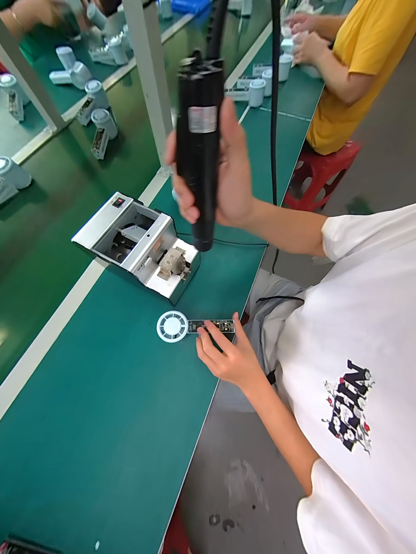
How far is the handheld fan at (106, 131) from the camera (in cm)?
56.6
